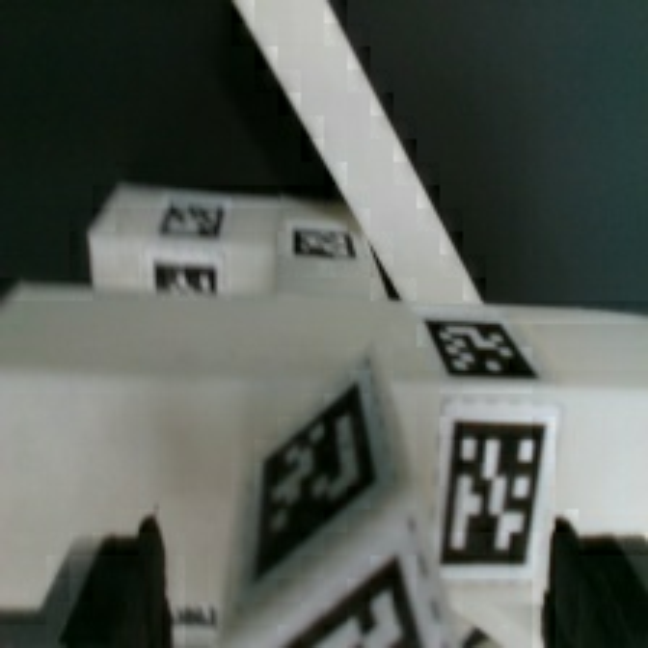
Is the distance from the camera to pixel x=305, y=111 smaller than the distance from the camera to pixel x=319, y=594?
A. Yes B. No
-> B
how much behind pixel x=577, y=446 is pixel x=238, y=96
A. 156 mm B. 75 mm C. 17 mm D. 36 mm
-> B
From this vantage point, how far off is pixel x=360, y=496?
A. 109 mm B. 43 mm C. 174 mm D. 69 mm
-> D
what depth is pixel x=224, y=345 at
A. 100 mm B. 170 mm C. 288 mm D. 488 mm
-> A
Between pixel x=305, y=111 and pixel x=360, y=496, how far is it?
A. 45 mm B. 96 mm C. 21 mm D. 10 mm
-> B
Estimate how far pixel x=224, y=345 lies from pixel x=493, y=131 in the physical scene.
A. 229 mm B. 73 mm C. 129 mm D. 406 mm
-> C
